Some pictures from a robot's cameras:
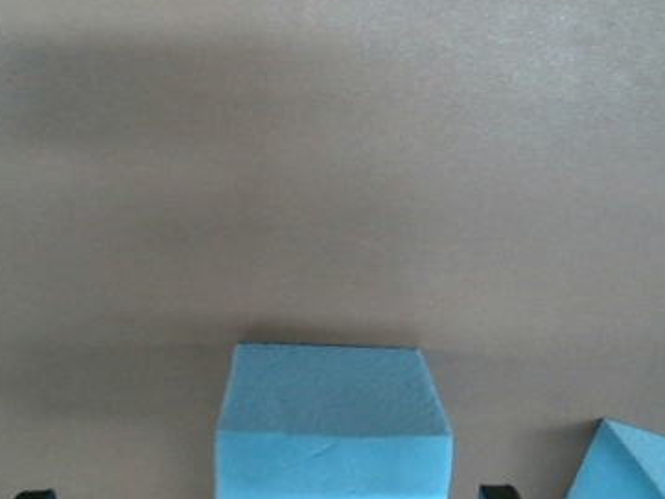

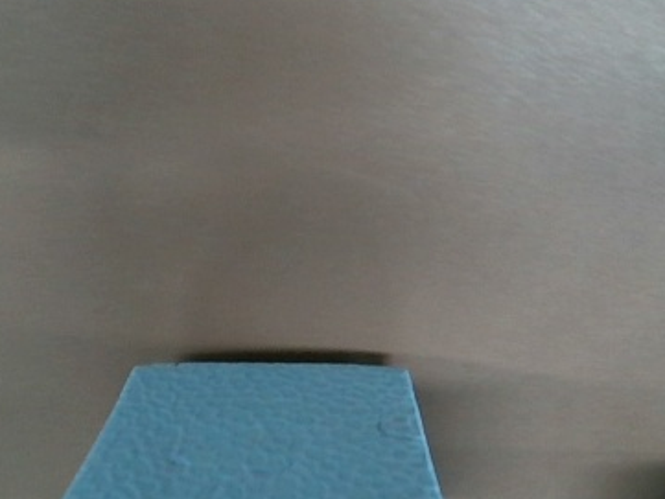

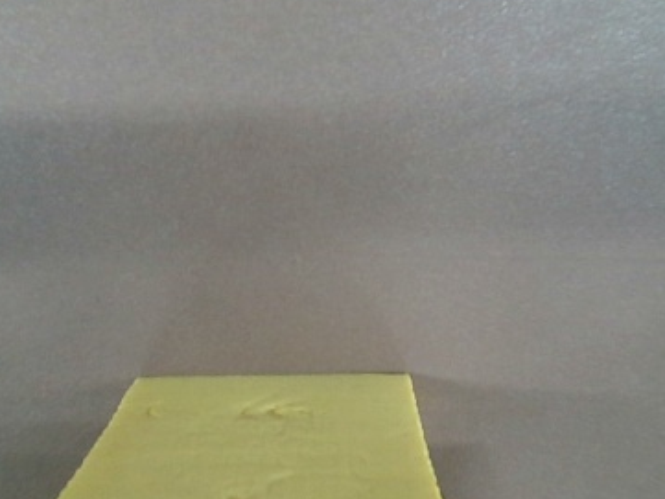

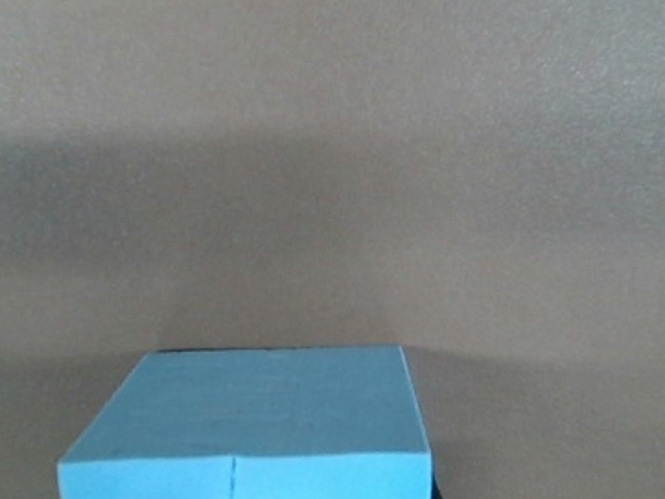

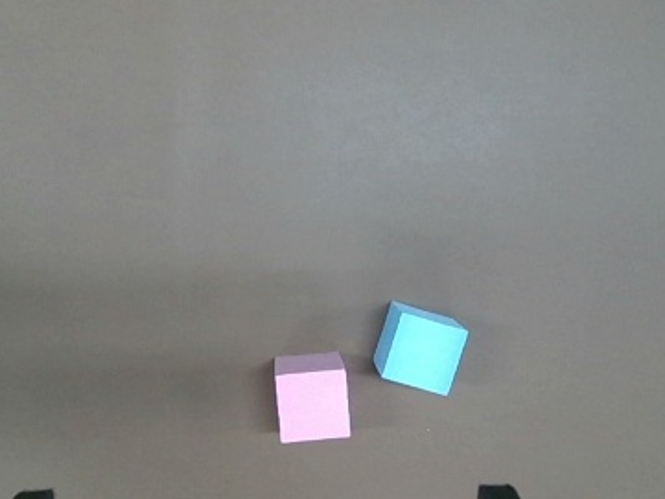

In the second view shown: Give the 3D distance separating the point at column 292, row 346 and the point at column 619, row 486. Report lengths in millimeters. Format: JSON {"answer_mm": 85}
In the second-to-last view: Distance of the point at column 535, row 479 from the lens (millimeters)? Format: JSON {"answer_mm": 173}
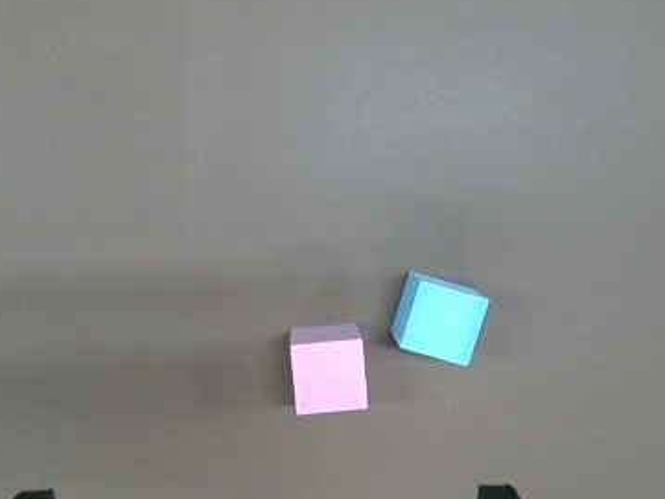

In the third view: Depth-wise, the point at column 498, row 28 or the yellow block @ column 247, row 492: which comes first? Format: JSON {"answer": "yellow block @ column 247, row 492"}
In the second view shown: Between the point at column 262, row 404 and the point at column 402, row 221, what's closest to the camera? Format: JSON {"answer": "point at column 262, row 404"}
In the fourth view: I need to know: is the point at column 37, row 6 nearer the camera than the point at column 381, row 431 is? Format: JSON {"answer": false}
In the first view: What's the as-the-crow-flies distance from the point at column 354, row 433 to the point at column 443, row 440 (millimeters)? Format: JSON {"answer_mm": 22}
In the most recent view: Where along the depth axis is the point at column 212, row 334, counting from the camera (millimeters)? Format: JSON {"answer_mm": 645}
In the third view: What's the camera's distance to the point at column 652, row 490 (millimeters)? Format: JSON {"answer_mm": 167}
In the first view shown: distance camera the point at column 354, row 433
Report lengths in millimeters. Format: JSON {"answer_mm": 179}
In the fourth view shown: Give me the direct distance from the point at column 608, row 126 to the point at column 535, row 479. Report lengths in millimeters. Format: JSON {"answer_mm": 85}
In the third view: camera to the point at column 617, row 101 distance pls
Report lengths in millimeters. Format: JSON {"answer_mm": 149}
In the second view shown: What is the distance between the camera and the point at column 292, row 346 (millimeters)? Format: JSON {"answer_mm": 160}
